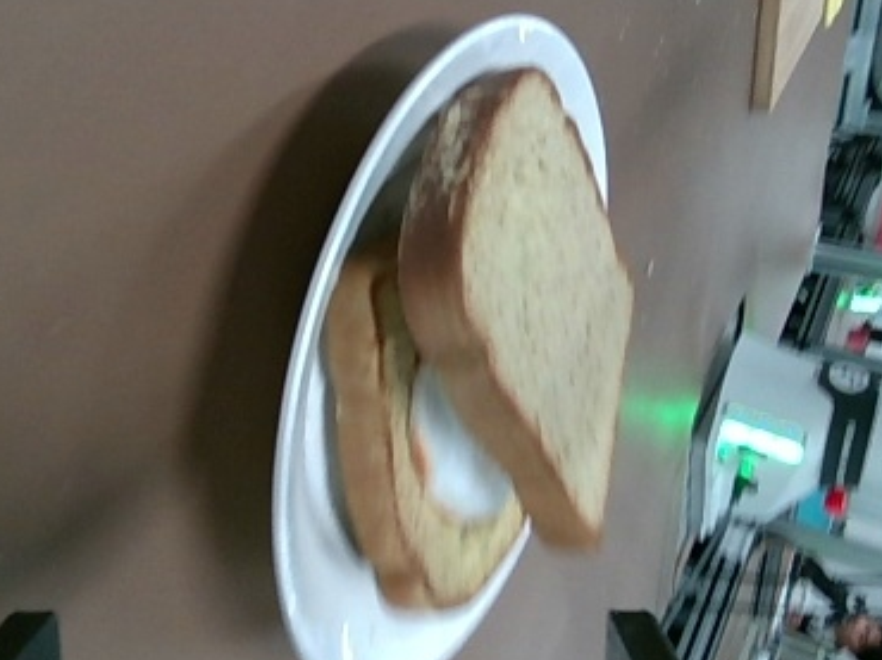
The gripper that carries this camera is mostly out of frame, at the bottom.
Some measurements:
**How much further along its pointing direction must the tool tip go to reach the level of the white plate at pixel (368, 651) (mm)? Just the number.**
128

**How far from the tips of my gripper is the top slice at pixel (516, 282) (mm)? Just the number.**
124

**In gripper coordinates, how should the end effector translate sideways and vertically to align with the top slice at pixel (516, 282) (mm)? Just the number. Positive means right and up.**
+45, +53

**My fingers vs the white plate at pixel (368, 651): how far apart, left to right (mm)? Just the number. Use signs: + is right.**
+2

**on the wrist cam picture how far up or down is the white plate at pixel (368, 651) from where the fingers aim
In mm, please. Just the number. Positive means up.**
-69

